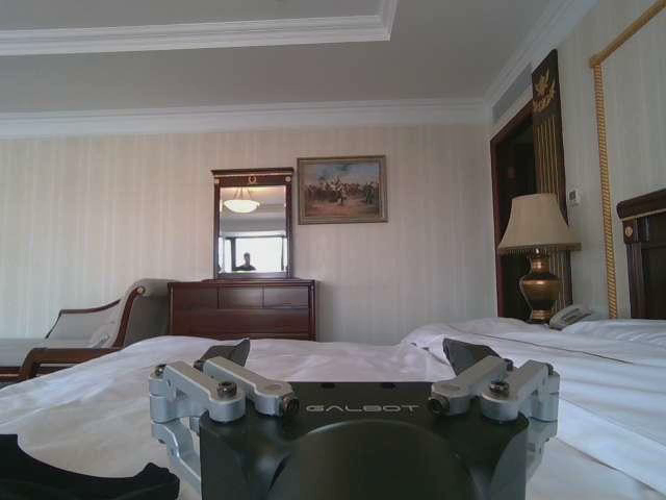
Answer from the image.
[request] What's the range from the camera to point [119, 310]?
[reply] Roughly 2.90 m.
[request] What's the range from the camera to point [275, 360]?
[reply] Roughly 1.12 m.
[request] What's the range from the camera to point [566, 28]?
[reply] Roughly 2.36 m.
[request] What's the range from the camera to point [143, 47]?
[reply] Roughly 2.74 m.
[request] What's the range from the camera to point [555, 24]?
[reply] Roughly 2.48 m.
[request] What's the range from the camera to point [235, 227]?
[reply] Roughly 3.58 m.
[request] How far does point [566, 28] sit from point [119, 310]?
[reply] Approximately 3.40 m.
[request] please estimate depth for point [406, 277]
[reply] About 3.54 m from the camera.
